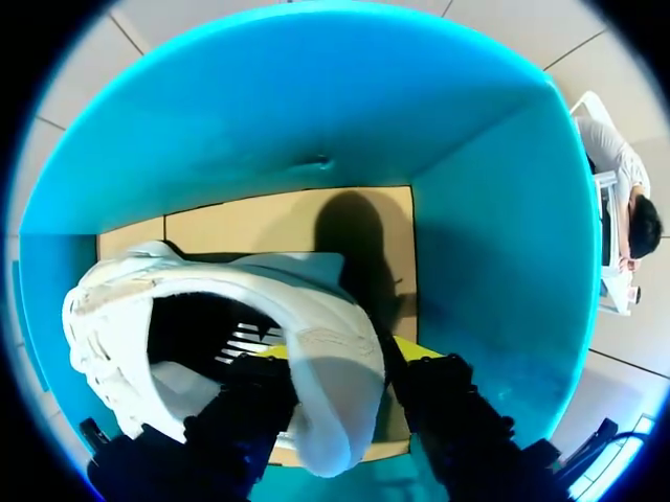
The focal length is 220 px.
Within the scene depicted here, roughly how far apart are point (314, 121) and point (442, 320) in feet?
0.428

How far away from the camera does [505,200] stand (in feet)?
0.221

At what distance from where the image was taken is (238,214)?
148 millimetres

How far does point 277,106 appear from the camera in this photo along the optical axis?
5.4cm

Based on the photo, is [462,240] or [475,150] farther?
[462,240]

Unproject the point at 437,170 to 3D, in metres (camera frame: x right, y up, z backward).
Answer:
(0.052, 0.051, -0.116)

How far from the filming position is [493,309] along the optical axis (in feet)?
0.264

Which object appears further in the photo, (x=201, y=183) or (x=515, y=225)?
(x=201, y=183)

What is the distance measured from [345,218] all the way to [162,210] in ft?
0.496

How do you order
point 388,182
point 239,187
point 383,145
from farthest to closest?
point 388,182 > point 239,187 > point 383,145

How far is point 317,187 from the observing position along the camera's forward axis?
149mm

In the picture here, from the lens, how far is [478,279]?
0.299ft

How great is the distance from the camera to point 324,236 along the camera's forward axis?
156 mm

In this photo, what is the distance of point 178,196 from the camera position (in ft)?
0.357

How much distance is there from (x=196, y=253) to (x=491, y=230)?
19.4cm

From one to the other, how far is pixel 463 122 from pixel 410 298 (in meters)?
0.131

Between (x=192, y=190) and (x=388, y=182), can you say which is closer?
(x=192, y=190)

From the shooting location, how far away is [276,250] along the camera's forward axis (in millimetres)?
153

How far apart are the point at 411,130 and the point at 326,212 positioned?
0.092 meters

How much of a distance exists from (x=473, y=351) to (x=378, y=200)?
120mm

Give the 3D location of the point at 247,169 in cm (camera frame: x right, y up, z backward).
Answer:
(-5.3, 4.5, -9.9)

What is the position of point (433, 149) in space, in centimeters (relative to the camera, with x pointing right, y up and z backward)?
(4.1, 5.3, -9.2)

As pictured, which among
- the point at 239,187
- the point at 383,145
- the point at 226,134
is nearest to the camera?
the point at 226,134
